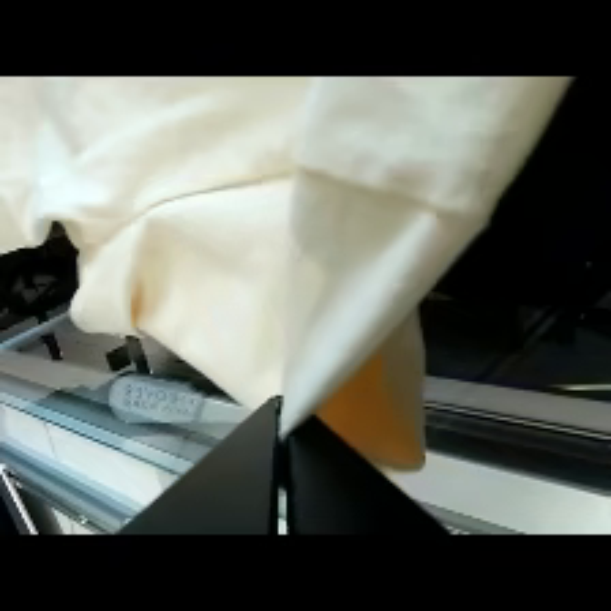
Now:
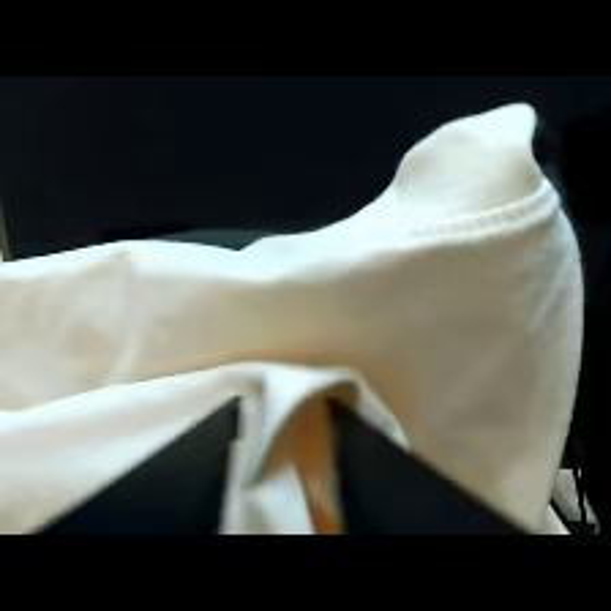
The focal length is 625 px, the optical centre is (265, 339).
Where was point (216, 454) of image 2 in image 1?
on the gripper
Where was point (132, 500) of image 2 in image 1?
on the gripper
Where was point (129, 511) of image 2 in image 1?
on the gripper
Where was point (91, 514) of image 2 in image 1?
on the gripper
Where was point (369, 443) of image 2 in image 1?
on the gripper
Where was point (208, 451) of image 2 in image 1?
on the gripper
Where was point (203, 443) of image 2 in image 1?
on the gripper
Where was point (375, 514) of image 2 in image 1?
on the gripper
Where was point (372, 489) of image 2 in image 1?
on the gripper
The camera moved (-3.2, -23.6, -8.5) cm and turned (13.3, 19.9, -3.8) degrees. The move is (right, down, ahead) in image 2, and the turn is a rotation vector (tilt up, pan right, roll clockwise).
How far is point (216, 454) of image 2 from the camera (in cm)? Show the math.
Match in image 1: it moves with the camera, so can't triangulate
Depth by eye ~ 13.7 cm
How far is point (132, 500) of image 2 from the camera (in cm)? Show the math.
Match in image 1: it moves with the camera, so can't triangulate
Depth by eye ~ 10.9 cm
